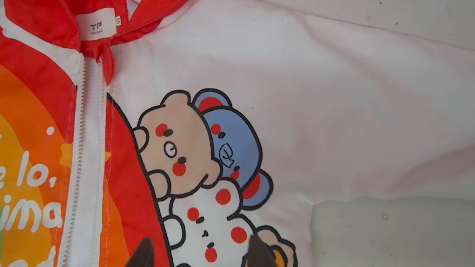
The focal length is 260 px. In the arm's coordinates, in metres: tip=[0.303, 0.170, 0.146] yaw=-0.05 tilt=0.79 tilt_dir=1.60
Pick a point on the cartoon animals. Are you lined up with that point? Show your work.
Cartoon animals: at (193, 154)
Spot straight below the gripper: (221, 222)
Error right in the picture ≈ -0.026 m
Error up in the picture ≈ 0.054 m
Picture right, in the arm's axes = (cos(yaw), sin(yaw)) = (cos(-0.05), sin(-0.05)) = (0.999, -0.050)
Picture up, in the arm's axes = (-sin(yaw), cos(yaw)) = (0.050, 0.999)
Move = error right × picture right + error up × picture up = -0.026 × (0.999, -0.050) + 0.054 × (0.050, 0.999) = (-0.023, 0.055) m
Goal = tip + move = (0.303, 0.170) + (-0.023, 0.055) = (0.280, 0.225) m
Length of the move = √((-0.023)² + 0.055²) = 0.060 m
Lined up (within 0.02 m)? 0.060 ≥ 0.02, so no
